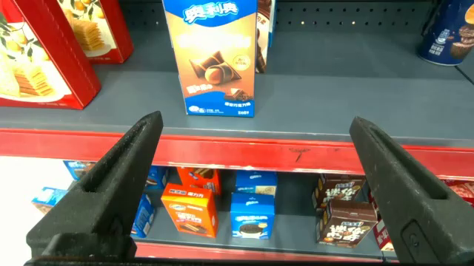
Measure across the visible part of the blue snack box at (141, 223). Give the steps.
True span: about 8.7 cm
Endpoints: (138, 237), (149, 199)
Span in the image = sqrt((149 - 138)^2 + (237 - 199)^2) = 40 px
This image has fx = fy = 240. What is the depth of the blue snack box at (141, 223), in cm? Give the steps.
Depth = focal length * true span / span in the image = 240 * 8.7 / 40 = 52.2 cm
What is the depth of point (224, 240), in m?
0.56
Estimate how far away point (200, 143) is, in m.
0.27
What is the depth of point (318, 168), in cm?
27.6
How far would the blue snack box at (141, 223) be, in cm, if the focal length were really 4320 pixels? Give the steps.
Depth = focal length * true span / span in the image = 4320 * 8.7 / 40 = 939.6 cm
